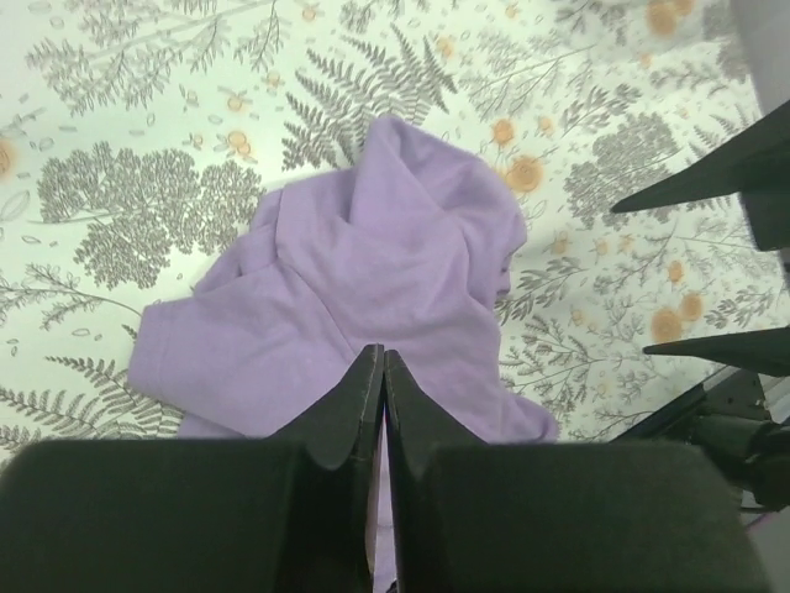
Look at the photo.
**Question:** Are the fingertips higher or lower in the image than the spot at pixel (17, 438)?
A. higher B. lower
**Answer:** A

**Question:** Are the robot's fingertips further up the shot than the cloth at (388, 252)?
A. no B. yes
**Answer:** A

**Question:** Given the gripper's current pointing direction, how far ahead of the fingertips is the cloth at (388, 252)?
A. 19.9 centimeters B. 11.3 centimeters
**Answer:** B

